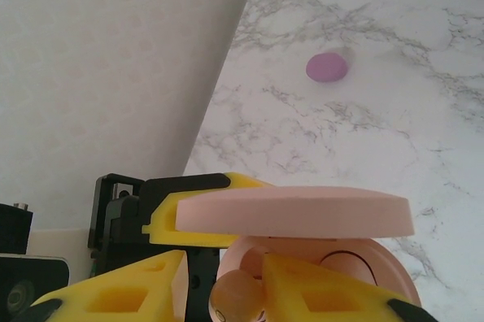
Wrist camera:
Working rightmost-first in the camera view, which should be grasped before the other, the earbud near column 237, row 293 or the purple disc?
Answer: the purple disc
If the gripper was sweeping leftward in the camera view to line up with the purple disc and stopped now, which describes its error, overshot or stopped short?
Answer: overshot
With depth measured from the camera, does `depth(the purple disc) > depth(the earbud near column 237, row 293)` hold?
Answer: yes
